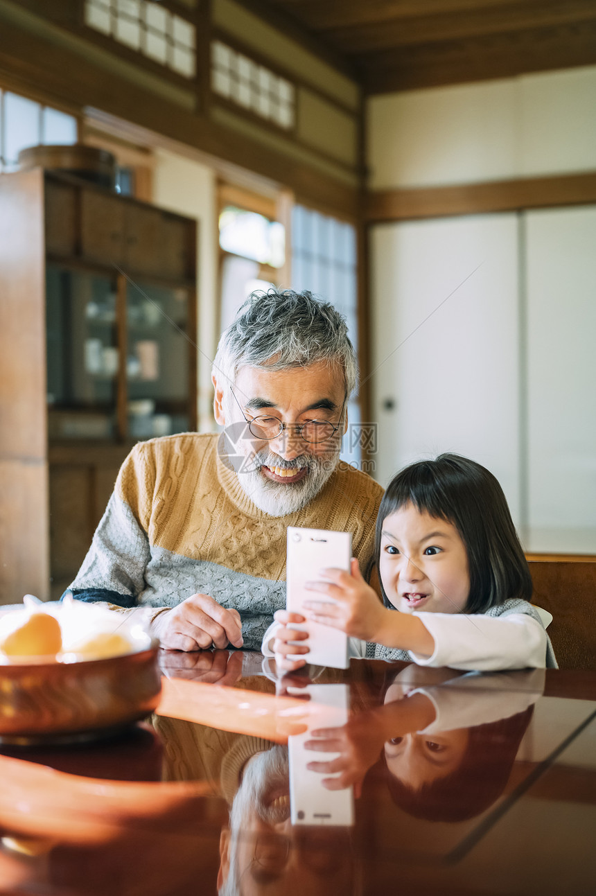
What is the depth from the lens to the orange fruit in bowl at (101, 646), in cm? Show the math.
Opposite edges: (73, 651), (128, 641)
Real size across the view ~ 4.9 cm
Size in pixels = sqrt((128 - 73)**2 + (651 - 641)**2) = 56 px
Focal length ~ 870 px
Depth = focal length * real size / size in pixels = 870 * 4.9 / 56 = 76.1 cm
